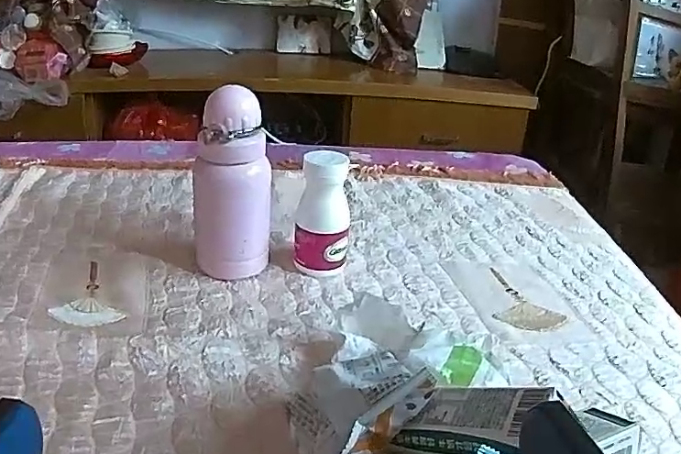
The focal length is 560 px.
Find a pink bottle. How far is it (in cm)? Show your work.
Position in the image: (234, 174)
Edge pixels: (232, 84), (232, 280)
Size in the image = 280 − 84 = 196 px
True size ≈ 17.1 cm
Depth = focal length × true size / size in the image = 560 × 17.1 / 196 = 48.9 cm
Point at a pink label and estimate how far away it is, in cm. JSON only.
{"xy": [321, 253], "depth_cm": 49.9}
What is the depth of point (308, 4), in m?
1.48
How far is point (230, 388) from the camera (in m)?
0.38
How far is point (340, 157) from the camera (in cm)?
48.9
